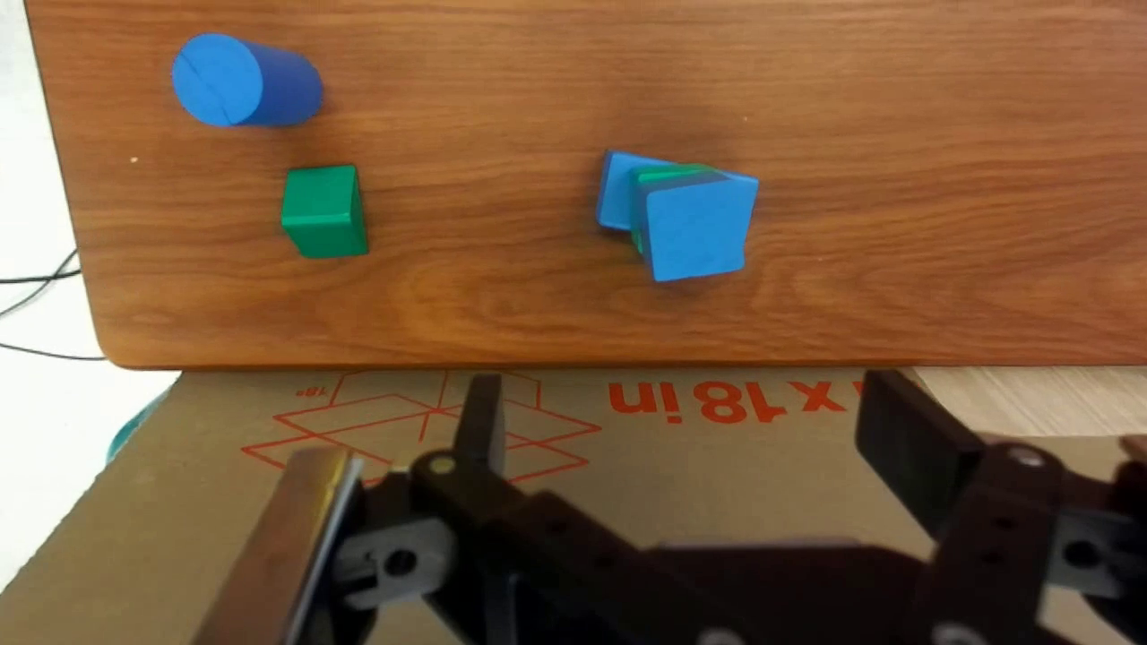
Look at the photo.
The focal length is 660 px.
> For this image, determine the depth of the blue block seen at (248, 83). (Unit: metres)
It's 0.22 m away.
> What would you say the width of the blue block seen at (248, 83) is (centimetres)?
Roughly 3 cm.
